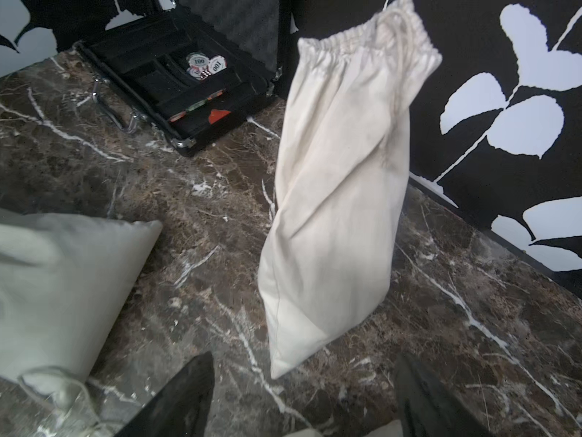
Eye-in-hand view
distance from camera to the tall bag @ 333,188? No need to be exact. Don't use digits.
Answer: seven inches
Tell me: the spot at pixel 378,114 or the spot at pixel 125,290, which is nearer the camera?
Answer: the spot at pixel 378,114
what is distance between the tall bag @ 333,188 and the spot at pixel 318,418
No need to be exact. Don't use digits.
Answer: ten inches
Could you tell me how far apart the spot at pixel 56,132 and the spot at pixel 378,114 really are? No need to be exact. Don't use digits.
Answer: twenty inches
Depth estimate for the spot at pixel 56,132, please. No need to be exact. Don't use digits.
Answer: sixteen inches
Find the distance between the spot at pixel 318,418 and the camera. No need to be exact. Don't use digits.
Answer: eleven inches
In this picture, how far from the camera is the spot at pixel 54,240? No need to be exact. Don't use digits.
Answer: nine inches
